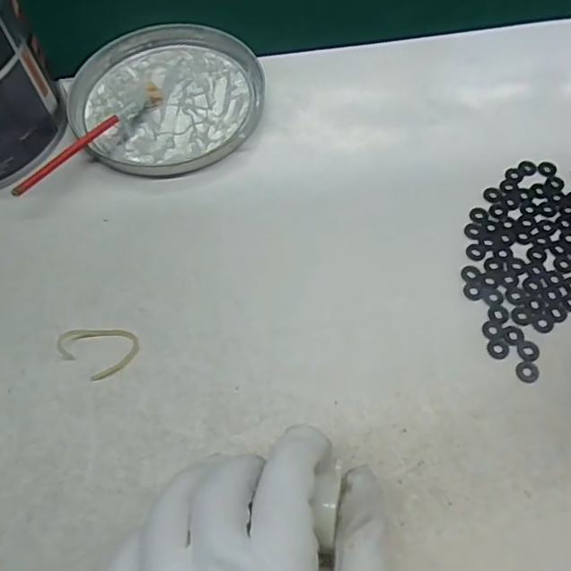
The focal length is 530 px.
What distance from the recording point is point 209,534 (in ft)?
0.624

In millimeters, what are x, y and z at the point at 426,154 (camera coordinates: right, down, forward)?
(88, -81, 328)

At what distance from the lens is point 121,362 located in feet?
0.896

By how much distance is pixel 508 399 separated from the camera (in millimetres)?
254

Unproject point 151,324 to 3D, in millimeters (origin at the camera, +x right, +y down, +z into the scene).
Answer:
(-72, 21, 282)

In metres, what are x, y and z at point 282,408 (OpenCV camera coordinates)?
(-0.002, 0.060, 0.258)

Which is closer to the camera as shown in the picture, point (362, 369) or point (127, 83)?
point (362, 369)

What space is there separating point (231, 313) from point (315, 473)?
103mm

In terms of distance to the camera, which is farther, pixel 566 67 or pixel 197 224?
pixel 566 67

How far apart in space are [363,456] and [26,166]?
0.889 feet

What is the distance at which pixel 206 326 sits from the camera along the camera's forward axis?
0.279 metres

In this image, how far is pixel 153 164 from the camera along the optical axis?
1.101 ft

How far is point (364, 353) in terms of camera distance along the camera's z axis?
0.879 ft

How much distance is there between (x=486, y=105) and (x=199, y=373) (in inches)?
9.81

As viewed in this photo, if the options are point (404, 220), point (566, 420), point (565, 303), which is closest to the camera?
point (566, 420)

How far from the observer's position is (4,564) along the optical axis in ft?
0.757

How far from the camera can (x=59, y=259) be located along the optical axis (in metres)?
0.307

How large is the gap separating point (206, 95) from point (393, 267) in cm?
18.3

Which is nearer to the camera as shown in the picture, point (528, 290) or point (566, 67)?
point (528, 290)

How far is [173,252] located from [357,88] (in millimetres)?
170

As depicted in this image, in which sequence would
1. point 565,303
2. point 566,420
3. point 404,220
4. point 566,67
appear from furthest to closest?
point 566,67
point 404,220
point 565,303
point 566,420

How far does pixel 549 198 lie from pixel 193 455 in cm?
24.6

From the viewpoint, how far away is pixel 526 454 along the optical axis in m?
0.241
